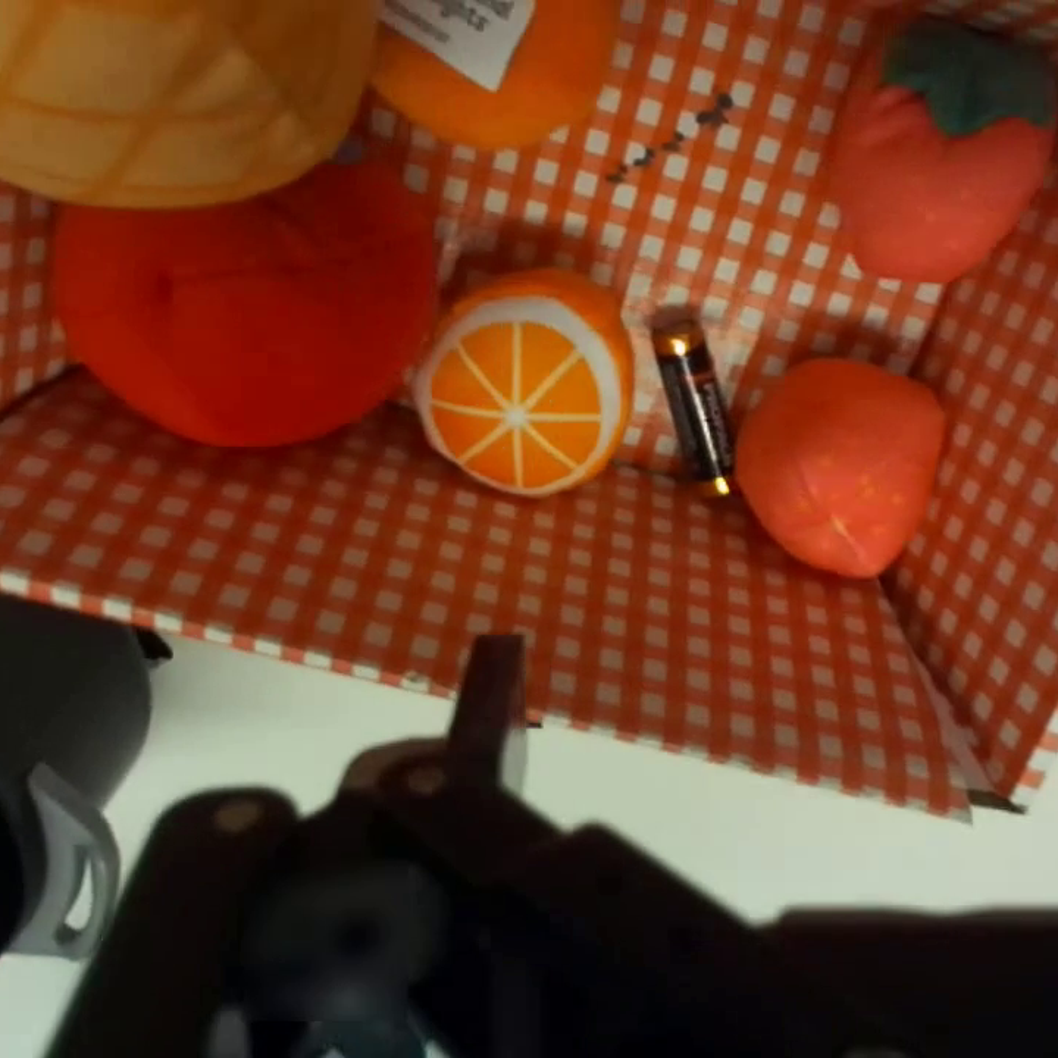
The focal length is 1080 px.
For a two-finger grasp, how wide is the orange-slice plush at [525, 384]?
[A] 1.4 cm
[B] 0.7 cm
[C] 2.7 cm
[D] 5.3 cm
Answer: D
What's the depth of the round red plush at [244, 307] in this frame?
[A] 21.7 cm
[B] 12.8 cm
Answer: A
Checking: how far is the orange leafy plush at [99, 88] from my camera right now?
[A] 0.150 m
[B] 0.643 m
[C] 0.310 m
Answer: A
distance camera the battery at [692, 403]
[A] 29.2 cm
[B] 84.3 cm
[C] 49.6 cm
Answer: A
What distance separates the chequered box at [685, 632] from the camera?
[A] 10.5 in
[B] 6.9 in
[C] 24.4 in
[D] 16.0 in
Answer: A
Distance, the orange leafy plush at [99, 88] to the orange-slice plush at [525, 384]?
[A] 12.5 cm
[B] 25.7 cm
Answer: A
